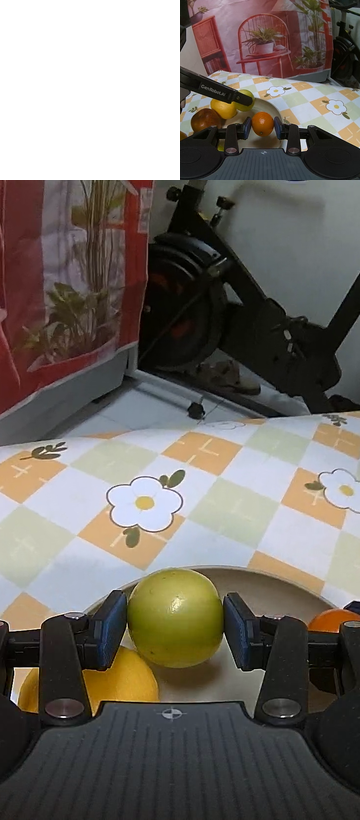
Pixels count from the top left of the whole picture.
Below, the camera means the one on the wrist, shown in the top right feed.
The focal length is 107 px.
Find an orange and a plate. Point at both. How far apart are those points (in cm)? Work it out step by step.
Orange: pixel (262, 123), depth: about 13.2 cm
Plate: pixel (274, 109), depth: about 21.5 cm
Difference across the image: about 2.6 cm
Depth difference = 21.5 - 13.2 = 8.3 cm
Total distance = sqrt(difference across the image^2 + depth difference^2) = sqrt(2.6^2 + 8.3^2) = 8.7 cm
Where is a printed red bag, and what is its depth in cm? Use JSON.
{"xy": [267, 37], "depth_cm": 75.4}
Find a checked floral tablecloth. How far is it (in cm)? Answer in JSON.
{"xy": [317, 106], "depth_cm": 23.2}
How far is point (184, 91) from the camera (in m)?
0.123
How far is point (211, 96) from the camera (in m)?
0.123
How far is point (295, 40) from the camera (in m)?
0.798
